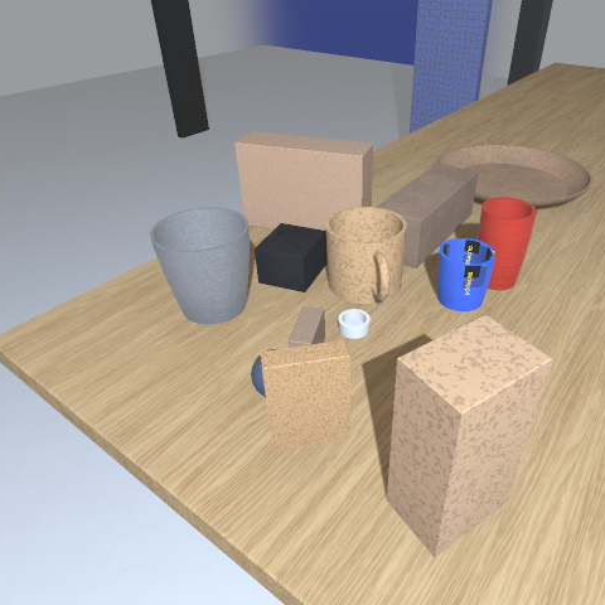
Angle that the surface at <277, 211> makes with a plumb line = 0°
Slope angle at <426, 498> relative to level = 90°
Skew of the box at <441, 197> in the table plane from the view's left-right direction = 53°
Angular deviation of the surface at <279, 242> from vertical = 83°
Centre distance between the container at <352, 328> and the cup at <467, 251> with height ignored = 13.1 centimeters
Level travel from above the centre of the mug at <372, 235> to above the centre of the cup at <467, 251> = 11.0 centimeters
